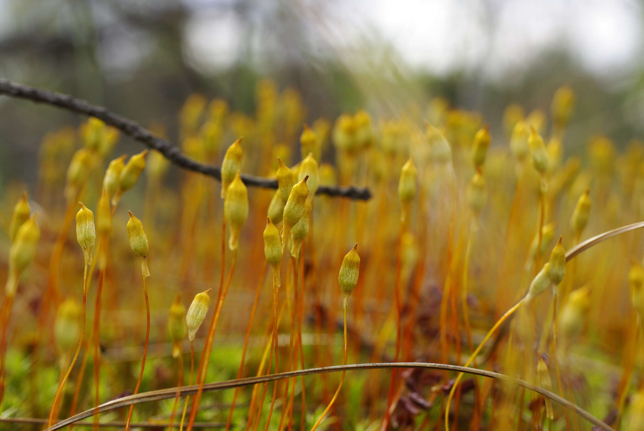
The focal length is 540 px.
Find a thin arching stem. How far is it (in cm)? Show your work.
Location: (77, 348)
Edge pixels: (50, 426), (87, 262)
Apparent size = √((87 − 50)² + (426 − 262)²) = 168 px
Actual size ≈ 1.6 cm
Distance = focal length × actual size / apparent size = 540 × 1.6 / 168 = 5.1 cm
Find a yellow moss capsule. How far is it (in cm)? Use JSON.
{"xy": [22, 252], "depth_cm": 4.5}
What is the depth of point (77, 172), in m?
0.069
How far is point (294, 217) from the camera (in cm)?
4.9
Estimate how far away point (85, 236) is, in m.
0.050
